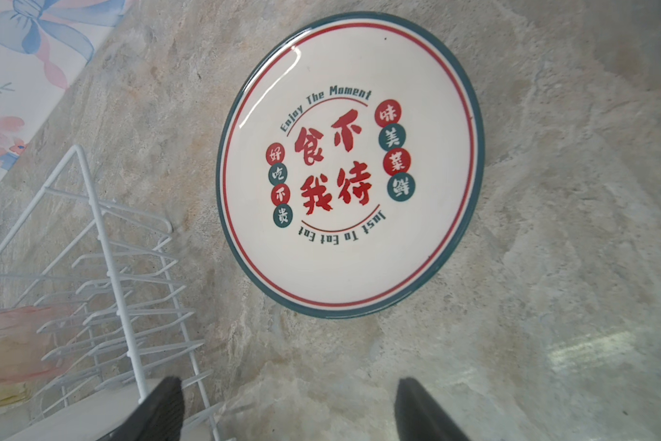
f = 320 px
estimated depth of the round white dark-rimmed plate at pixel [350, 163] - 23.7 centimetres.
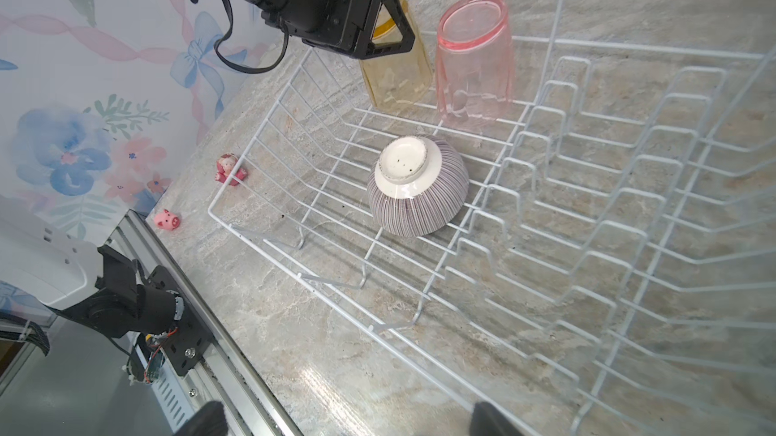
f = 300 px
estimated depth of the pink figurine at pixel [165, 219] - 54.9 centimetres.
